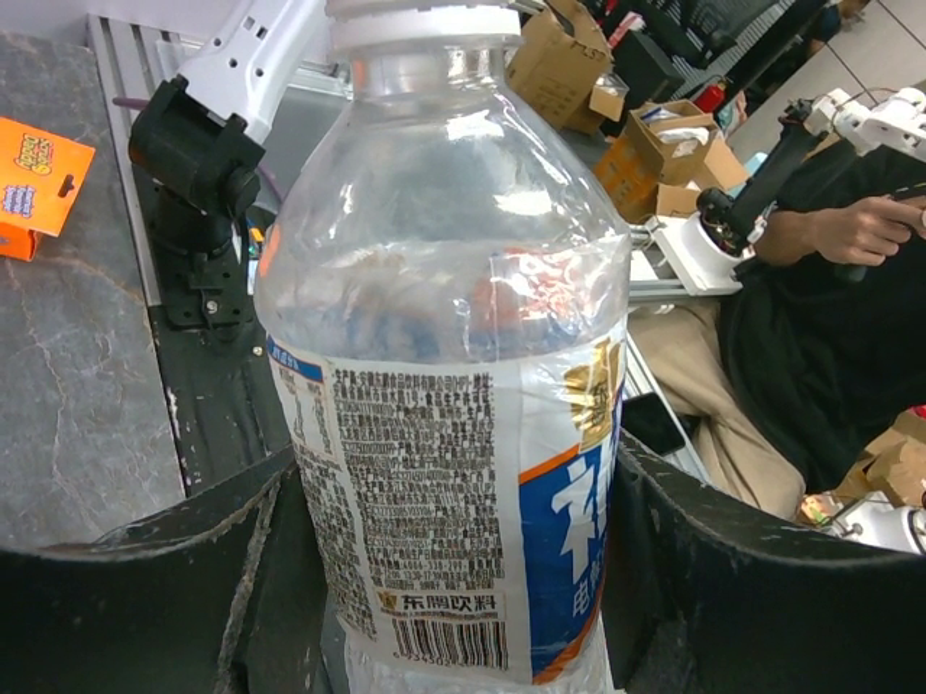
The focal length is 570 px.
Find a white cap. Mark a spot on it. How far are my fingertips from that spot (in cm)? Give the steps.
Where the fingertips would meet: pixel (463, 423), depth ~ 14.9 cm
White cap: pixel (365, 22), depth ~ 8.1 cm
Ahead = object depth - fingertip depth = 8.1 - 14.9 = -6.8 cm
Right of the fingertips ~ -1.3 cm
Down from the fingertips ~ -6.7 cm
Total distance = sqrt(ahead**2 + right**2 + down**2) = sqrt((-6.8)**2 + (-1.3)**2 + (-6.7)**2) = 9.6 cm
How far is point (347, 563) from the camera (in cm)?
9.9
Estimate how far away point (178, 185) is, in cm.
41.6
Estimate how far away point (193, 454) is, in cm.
42.6
